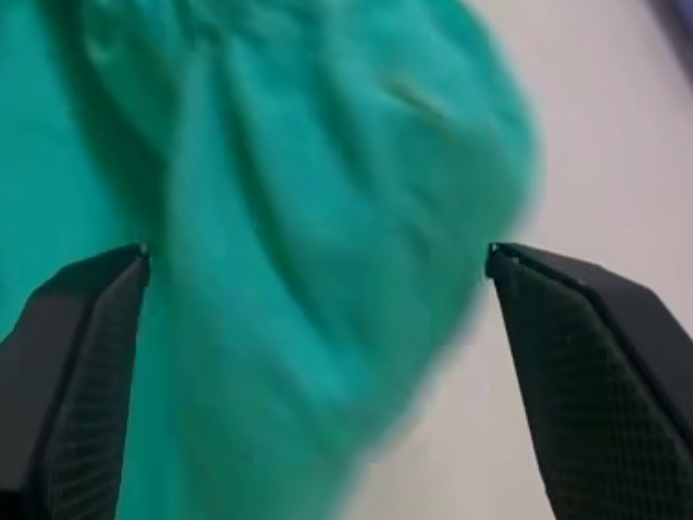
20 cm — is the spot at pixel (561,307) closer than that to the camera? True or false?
true

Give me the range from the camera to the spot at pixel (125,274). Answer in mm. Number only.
88

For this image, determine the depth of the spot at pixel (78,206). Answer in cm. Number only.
20.9

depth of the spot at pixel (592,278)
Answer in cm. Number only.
8.7

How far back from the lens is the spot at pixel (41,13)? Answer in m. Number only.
0.220

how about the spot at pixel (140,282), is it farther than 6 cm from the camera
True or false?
true

